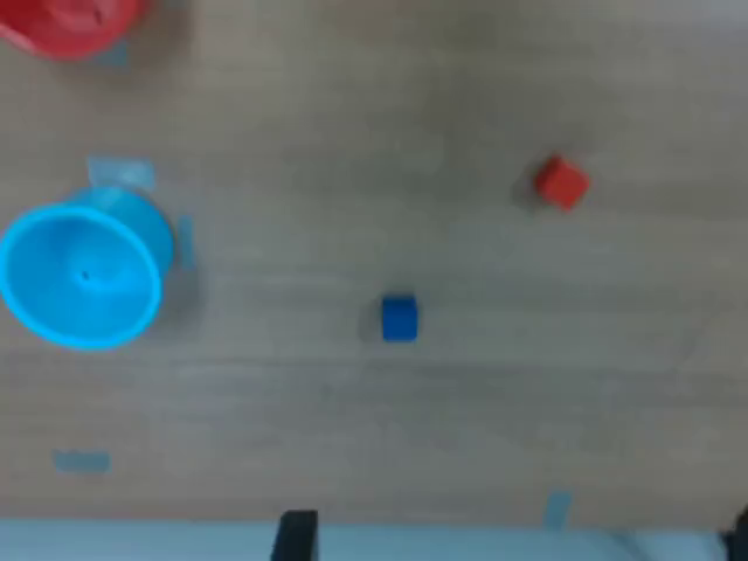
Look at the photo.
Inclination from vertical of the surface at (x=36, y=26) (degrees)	0
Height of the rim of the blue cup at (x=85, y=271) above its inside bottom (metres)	0.07
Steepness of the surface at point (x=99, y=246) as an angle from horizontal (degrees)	1
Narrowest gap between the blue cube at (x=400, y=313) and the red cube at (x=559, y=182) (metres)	0.12
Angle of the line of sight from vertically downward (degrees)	24
